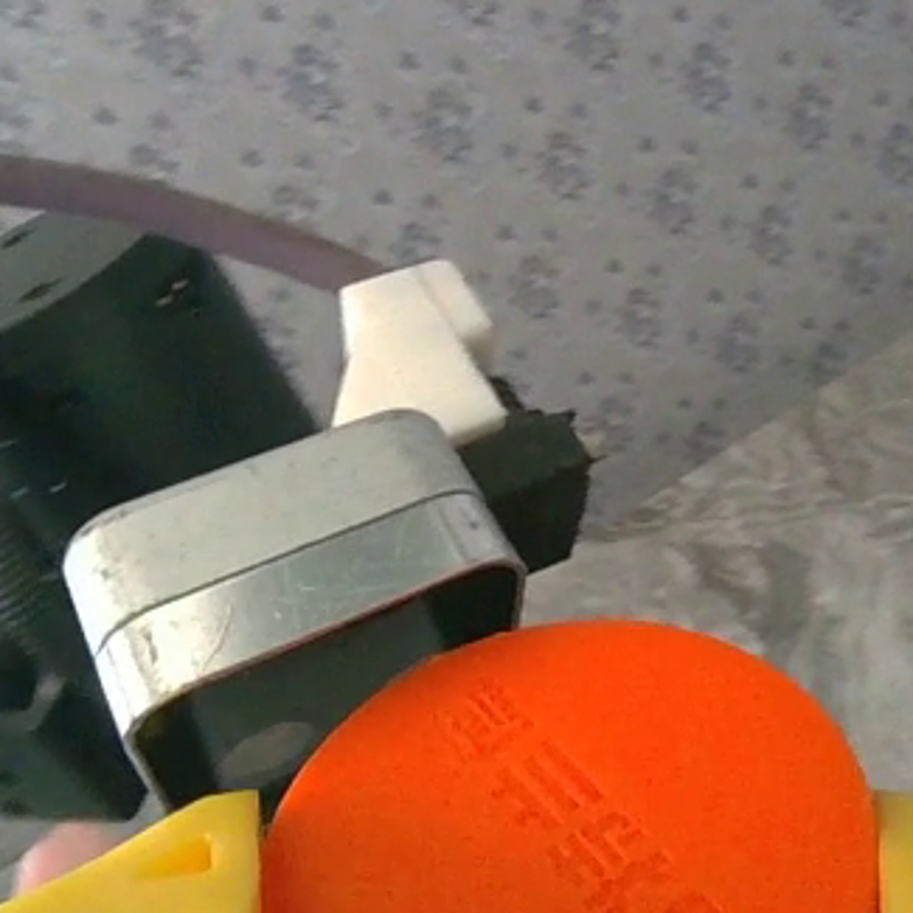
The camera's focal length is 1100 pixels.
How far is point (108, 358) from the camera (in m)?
0.182
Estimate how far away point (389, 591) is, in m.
0.105
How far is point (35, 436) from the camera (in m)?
0.182
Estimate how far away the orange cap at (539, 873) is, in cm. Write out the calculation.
Physical size ≈ 4.4 cm
Edges: (265, 873), (875, 873)
Apparent size = 875 - 265 = 610 px
Depth = focal length · physical size / apparent size = 1100 · 4.4 / 610 = 7.9 cm
